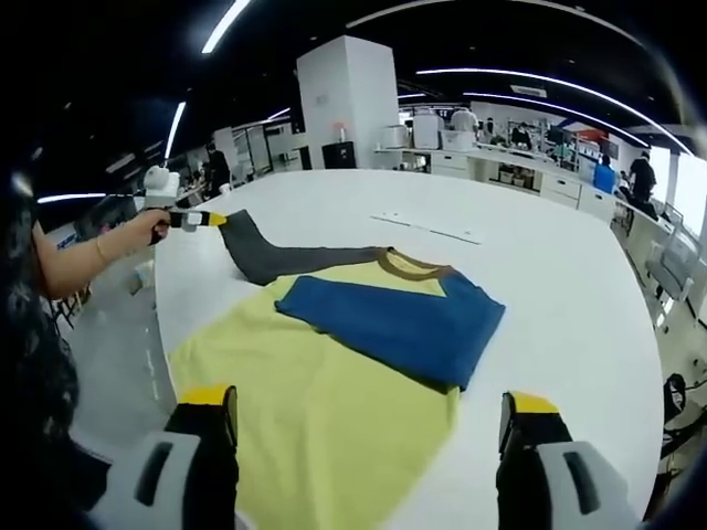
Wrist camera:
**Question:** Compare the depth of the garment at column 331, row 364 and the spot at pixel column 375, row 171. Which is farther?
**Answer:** spot at pixel column 375, row 171

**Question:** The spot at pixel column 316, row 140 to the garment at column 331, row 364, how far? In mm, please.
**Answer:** 3336

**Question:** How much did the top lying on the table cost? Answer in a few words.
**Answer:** Can't tell from the photo

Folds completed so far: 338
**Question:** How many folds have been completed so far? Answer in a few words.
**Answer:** 338 folds

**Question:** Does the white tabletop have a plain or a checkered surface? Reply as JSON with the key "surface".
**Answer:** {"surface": "plain"}

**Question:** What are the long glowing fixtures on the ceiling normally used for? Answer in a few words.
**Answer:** Lighting the room

